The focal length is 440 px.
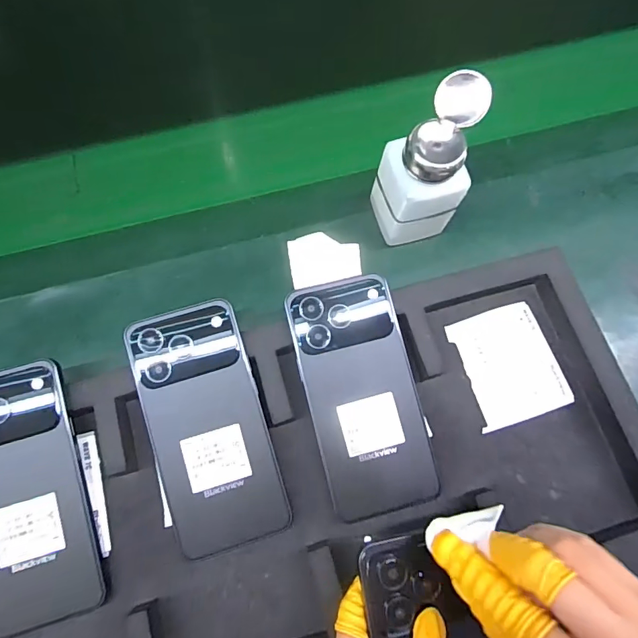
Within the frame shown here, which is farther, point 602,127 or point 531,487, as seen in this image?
point 602,127

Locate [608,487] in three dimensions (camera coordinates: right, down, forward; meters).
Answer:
(0.206, 0.120, 0.313)

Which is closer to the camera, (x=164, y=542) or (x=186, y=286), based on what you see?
(x=164, y=542)

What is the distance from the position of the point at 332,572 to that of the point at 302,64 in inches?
22.81

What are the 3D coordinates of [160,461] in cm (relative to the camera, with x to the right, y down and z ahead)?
(-10.5, 9.4, 29.1)

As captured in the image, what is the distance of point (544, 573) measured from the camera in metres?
0.185

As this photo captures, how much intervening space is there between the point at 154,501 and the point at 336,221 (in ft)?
0.845

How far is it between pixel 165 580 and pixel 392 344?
0.715 ft

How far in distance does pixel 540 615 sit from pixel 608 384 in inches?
7.36

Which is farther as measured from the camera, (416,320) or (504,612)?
(416,320)

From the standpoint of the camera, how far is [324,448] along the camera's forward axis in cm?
29.9

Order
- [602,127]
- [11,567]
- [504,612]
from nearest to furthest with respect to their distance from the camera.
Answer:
[504,612] → [11,567] → [602,127]

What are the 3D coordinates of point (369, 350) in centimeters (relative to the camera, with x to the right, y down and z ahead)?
(3.6, 2.2, 30.9)

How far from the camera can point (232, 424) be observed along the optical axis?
0.976ft

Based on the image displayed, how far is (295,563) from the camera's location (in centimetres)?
29.3

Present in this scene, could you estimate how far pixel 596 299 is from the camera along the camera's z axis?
0.374 m

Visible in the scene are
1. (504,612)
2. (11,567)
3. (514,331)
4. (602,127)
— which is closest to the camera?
(504,612)

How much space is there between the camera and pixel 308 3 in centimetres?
54.3

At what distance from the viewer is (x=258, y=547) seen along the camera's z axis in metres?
0.295

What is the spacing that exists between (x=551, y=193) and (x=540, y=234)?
4.1 centimetres

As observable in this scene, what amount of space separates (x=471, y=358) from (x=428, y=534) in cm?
14.3

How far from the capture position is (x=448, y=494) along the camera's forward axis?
30.4 centimetres

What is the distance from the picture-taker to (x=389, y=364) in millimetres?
310
